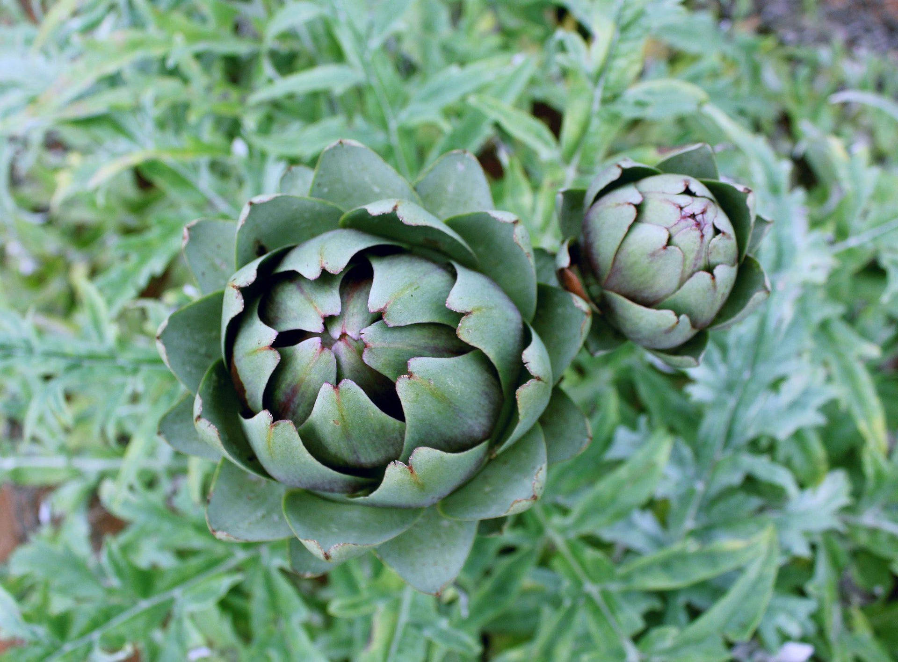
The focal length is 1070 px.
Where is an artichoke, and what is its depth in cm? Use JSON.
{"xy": [373, 367], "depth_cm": 29.1}
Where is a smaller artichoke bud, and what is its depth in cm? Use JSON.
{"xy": [662, 255], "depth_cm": 29.4}
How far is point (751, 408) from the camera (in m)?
0.397
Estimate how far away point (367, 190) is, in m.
0.311
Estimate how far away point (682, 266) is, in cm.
29.3
